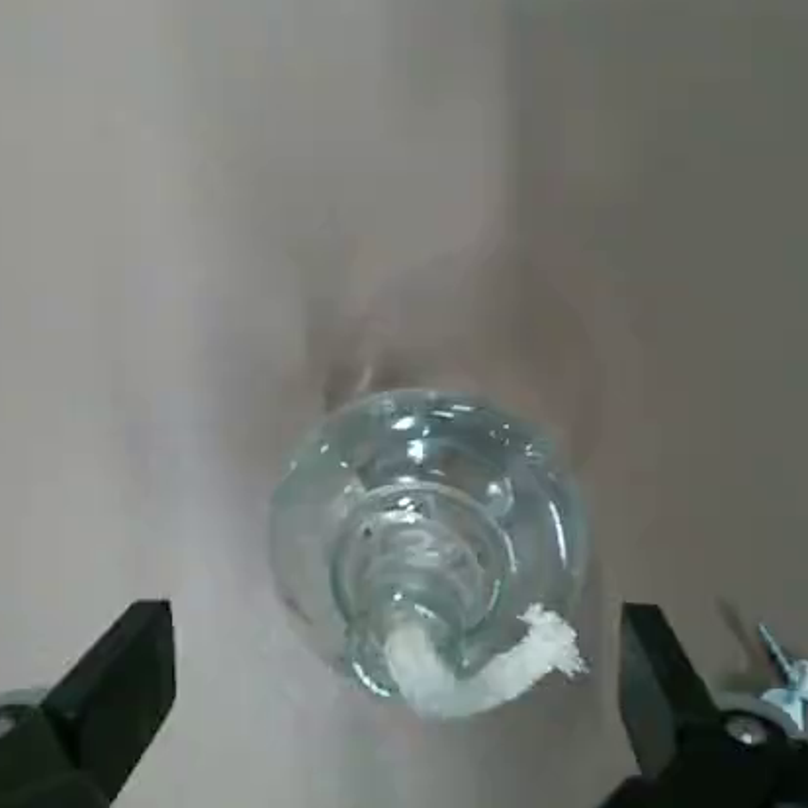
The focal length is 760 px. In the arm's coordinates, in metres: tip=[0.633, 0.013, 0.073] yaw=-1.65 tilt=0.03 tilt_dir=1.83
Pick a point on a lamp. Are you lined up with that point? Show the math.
Lamp: at (429, 544)
Where the gripper would land: (408, 586)
Offset right in the picture: about 0.004 m
Offset up in the picture: about 0.004 m
Picture right, in the arm's axes = (cos(yaw), sin(yaw)) = (cos(-1.65), sin(-1.65)) = (-0.079, -0.997)
Picture up, in the arm's axes = (-sin(yaw), cos(yaw)) = (0.997, -0.079)
Move = offset right * picture right + offset up * picture up = 0.004 * (-0.079, -0.997) + 0.004 * (0.997, -0.079) = (0.004, -0.004) m
Goal = tip + move = (0.633, 0.013) + (0.004, -0.004) = (0.637, 0.009) m
Length of the move = sqrt(0.004^2 + (-0.004)^2) = 0.006 m
Lined up (within 0.02 m)? 0.006 < 0.02, so yes
